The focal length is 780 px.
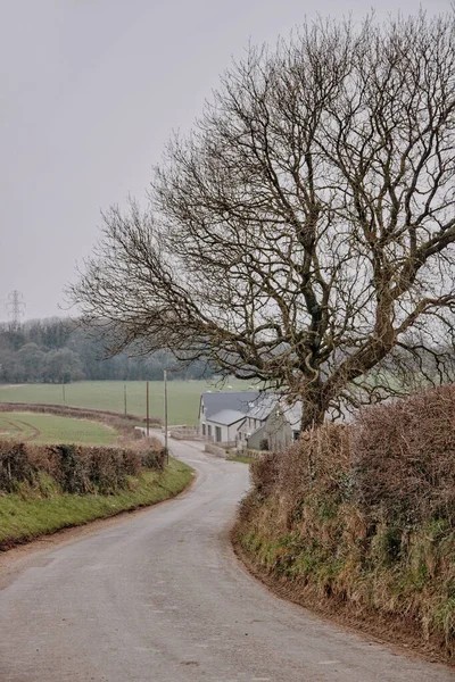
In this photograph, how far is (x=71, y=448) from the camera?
28891 mm

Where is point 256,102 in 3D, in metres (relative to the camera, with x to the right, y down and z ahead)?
(0.70, -5.73, 18.78)

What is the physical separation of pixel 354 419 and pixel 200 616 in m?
3.99

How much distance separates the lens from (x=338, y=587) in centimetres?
1154

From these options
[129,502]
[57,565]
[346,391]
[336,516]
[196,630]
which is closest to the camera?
[196,630]

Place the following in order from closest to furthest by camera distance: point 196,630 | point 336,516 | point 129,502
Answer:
point 196,630 → point 336,516 → point 129,502

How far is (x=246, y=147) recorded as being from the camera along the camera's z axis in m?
19.2

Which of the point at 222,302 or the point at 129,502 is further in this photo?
the point at 129,502

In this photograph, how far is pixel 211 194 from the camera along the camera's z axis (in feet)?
63.9

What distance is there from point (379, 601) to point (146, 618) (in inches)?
128

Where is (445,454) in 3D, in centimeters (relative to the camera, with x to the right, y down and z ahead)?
(273, 142, 979)

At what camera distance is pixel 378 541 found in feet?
35.9

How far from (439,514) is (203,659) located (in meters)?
3.48

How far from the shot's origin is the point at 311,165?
19094 millimetres

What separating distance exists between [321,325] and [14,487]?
451 inches

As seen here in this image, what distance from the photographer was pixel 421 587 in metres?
9.64

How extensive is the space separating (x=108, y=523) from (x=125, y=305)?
10097mm

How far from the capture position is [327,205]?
18141mm

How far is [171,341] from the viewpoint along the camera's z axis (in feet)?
66.1

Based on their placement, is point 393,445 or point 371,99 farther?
point 371,99

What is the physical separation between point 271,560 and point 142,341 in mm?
7847

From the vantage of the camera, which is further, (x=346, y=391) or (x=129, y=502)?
(x=129, y=502)

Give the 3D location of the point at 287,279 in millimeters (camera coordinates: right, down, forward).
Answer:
(1454, -1509, 19016)
